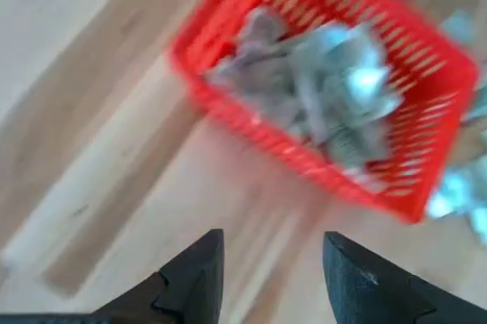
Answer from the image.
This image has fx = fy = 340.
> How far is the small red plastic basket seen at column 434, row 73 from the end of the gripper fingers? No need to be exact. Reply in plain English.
Right now, the small red plastic basket seen at column 434, row 73 is 18 cm from the gripper tips.
